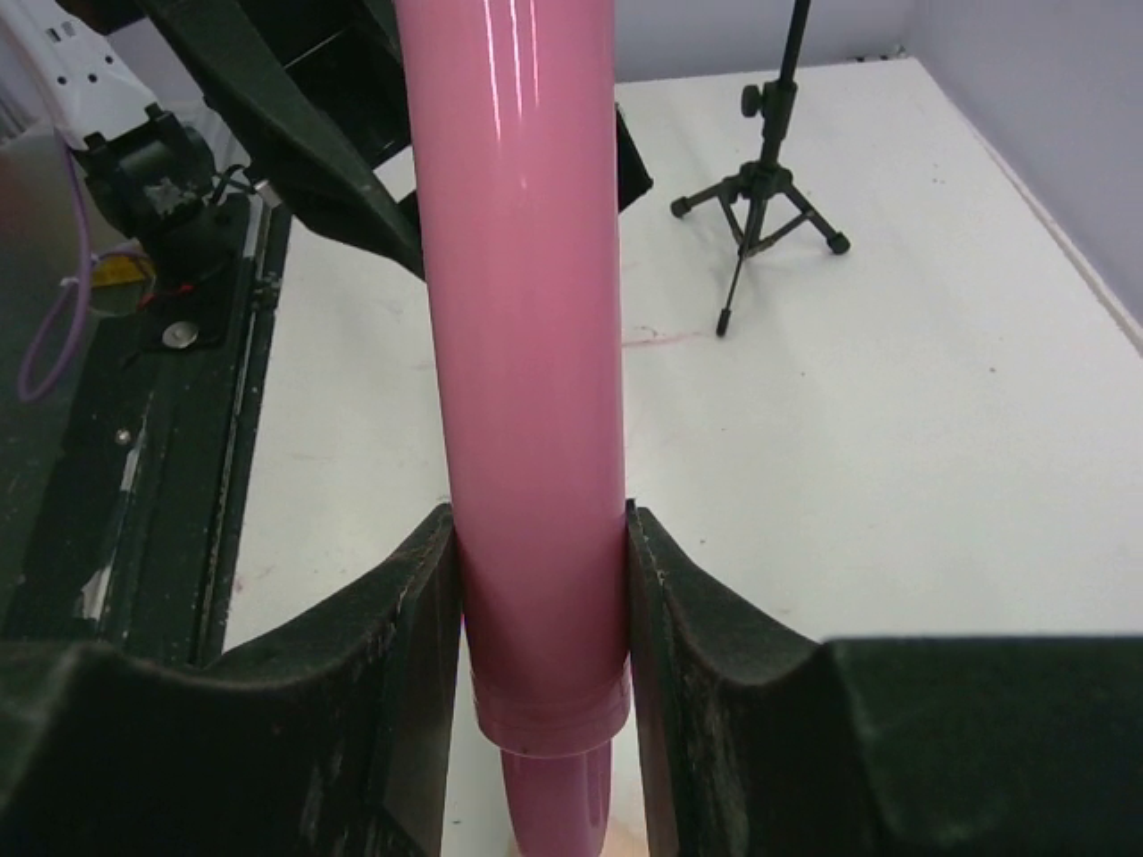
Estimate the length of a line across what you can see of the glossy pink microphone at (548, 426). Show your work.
True size ~ 3.0 cm
Endpoints: (446, 429), (620, 425)
Size in pixels = sqrt((620 - 446)**2 + (429 - 425)**2) = 174 px
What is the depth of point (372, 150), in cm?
26.6
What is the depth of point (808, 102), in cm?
76.5
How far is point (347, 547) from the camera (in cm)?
48.1
